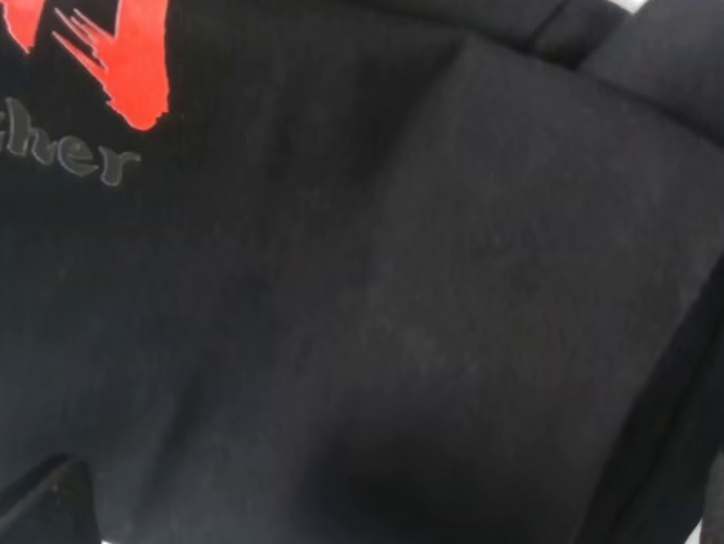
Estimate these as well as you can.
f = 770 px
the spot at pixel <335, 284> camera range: 16 centimeters.
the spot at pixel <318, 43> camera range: 16 centimeters.
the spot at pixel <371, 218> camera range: 16 centimeters.
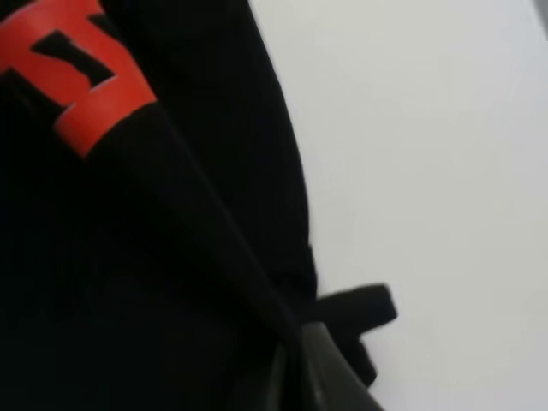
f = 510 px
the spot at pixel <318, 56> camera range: 25 centimeters.
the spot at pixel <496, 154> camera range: 31 centimeters.
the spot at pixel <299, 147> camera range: 24 centimeters.
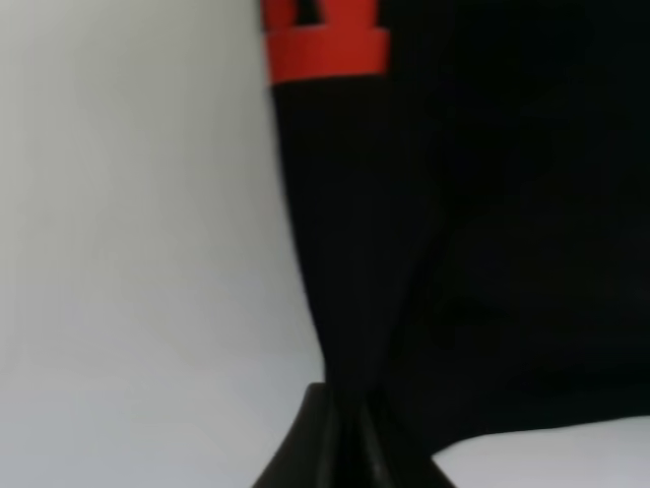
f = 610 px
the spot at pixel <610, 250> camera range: 25 centimeters.
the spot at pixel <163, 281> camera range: 24 centimeters.
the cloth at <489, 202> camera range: 24 centimeters.
